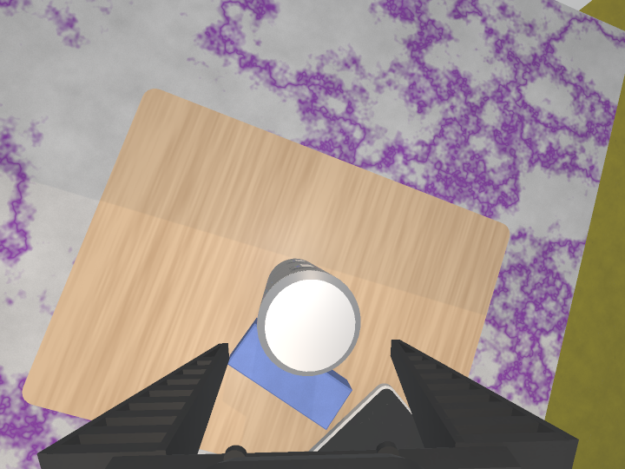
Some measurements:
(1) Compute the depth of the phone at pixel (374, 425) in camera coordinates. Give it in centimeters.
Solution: 27.0 cm.
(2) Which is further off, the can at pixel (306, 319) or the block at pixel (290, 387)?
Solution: The block.
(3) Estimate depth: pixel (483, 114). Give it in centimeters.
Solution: 30.5 cm.
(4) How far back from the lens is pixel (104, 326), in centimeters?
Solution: 25.2 cm.
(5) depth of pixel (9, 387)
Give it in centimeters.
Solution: 24.2 cm.
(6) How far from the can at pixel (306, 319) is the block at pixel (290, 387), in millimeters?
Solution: 142 mm.
